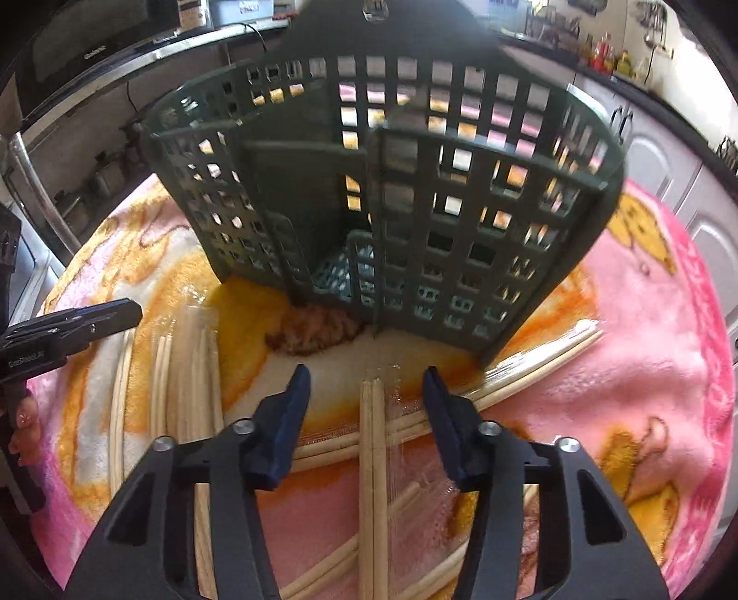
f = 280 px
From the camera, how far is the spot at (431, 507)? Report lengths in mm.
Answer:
95
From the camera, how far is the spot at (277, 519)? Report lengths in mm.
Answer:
92
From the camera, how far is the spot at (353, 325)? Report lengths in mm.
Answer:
145
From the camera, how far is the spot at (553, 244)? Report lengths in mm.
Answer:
71
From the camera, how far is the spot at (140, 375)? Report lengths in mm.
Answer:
129
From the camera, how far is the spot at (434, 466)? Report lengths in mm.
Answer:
105
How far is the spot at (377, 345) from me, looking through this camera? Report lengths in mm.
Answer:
139
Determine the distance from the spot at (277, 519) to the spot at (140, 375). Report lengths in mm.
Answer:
118
